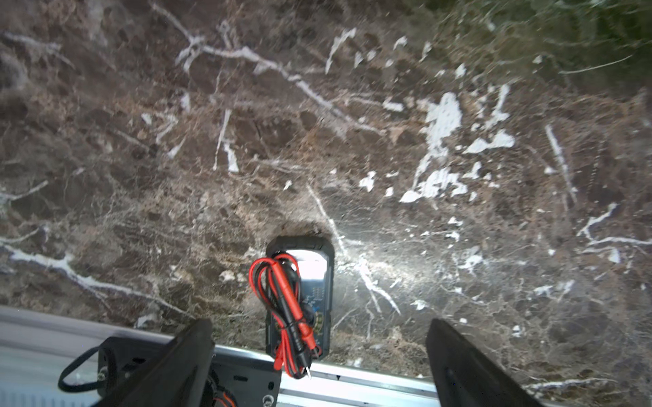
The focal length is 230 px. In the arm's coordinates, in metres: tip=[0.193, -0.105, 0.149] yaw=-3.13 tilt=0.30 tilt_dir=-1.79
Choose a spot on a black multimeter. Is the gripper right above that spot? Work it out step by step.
Black multimeter: pixel (313, 252)
Where the gripper would land: (309, 229)
Gap right in the image ≈ 0.003 m
Gap up in the image ≈ -0.011 m
Image right, in the arm's axes = (cos(yaw), sin(yaw)) = (cos(-3.13), sin(-3.13)) = (-1.000, -0.012)
Image up, in the arm's axes = (-sin(yaw), cos(yaw)) = (0.012, -1.000)
Move = gap right * image right + gap up * image up = 0.003 * (-1.000, -0.012) + (-0.011) * (0.012, -1.000) = (-0.003, 0.011) m
New position = tip + move = (0.193, -0.105) + (-0.003, 0.011) = (0.190, -0.094) m
Length of the move = sqrt((-0.003)^2 + 0.011^2) = 0.011 m
Lined up (within 0.02 m)? 0.011 < 0.02, so yes
